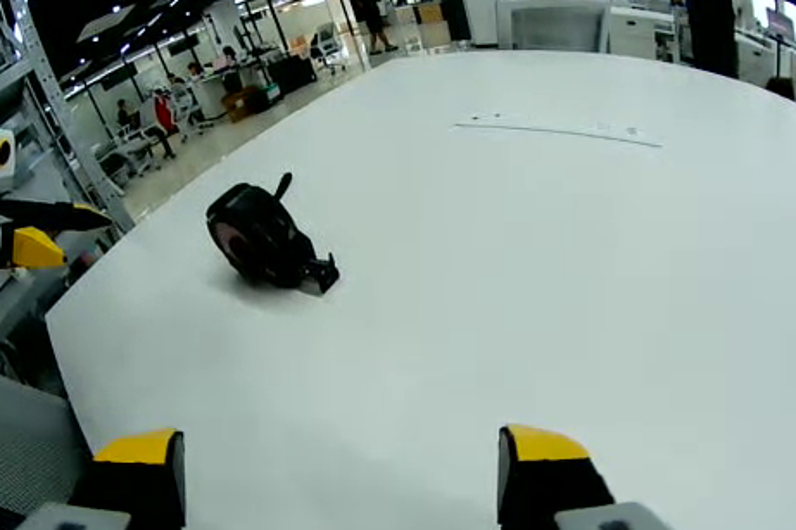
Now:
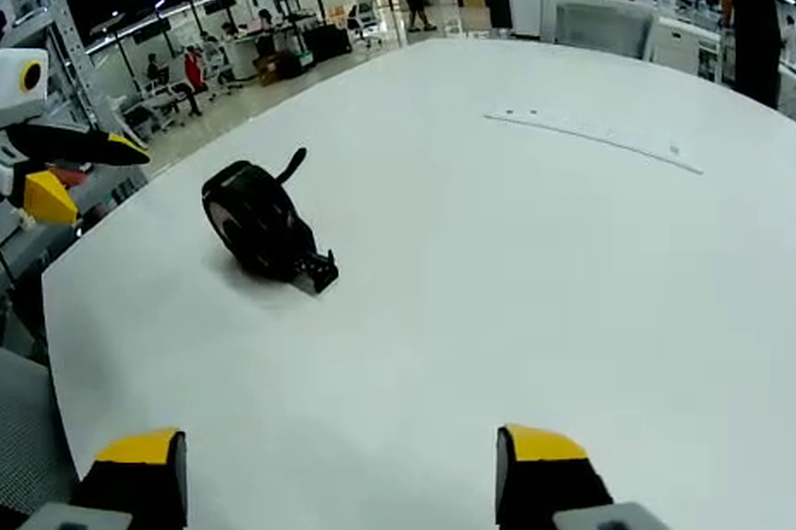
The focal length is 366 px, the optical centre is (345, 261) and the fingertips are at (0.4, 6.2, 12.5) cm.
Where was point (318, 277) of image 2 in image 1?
[322, 279]
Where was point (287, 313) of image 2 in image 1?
[292, 320]
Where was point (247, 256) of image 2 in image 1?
[253, 270]
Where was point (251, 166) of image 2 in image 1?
[250, 187]
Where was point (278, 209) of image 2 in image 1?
[282, 222]
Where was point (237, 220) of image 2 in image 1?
[244, 235]
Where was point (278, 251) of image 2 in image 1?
[283, 260]
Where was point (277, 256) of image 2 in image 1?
[281, 265]
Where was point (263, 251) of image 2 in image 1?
[268, 263]
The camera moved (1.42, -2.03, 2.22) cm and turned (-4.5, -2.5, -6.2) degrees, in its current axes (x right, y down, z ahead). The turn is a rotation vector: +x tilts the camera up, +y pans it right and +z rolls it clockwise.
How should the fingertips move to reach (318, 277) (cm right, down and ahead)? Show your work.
Match in image 1: (322, 279)
Lens distortion: small
Corrected for the turn = (322, 279) rotated by (4.5, 2.5, 6.2) degrees = (338, 249)
Parallax in y = 249 - 277 = -28 px
Pixels from centre = 249 - 261 = -12 px
Depth = (focal length * move down - pixels from centre * move ahead) / parallax = (366 * (-2.03) - (-12) * 2.22) / (-28) = (-742.98 - (-26.64)) / (-28) = -716.34 / (-28) = 25.6 cm
Right of the camera = (x - centre x) * depth / focal length = (318 - 345) * 25.6 / 366 = -1.9 cm
Down from the camera = (y - centre y) * depth / focal length = (277 - 261) * 25.6 / 366 = 1.1 cm
From the fingertips = (right, down, depth) - fingertips = (-1.9, 1.1, 25.6) - (0.4, 6.2, 12.5) = (-2.3, -5.1, 13.1) cm
Is that point where the fingertips would close? no
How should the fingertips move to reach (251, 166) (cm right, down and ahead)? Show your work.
Match in image 1: (250, 187)
Lens distortion: too large to triangulate
Depth ≈ 26.9 cm
Right of the camera ≈ -7.2 cm
Down from the camera ≈ -7.4 cm
From the fingertips = (right, down, depth) - fingertips = (-7.2, -7.4, 26.9) - (0.4, 6.2, 12.5) = (-7.6, -13.6, 14.4) cm
Is that point where the fingertips would close? no
